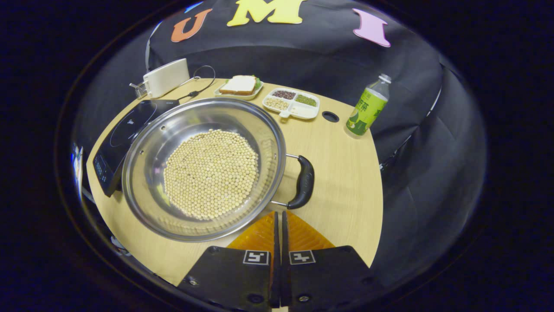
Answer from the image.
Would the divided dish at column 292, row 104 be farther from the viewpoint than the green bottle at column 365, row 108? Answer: Yes.
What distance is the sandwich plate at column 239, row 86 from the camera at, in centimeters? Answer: Maybe 38.1 centimeters.
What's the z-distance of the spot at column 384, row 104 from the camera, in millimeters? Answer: Maybe 228 millimeters.
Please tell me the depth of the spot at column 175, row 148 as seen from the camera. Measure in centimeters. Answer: About 21.3 centimeters from the camera.
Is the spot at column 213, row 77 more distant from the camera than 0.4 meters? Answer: Yes.
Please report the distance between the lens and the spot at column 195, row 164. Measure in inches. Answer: It's about 8.2 inches away.
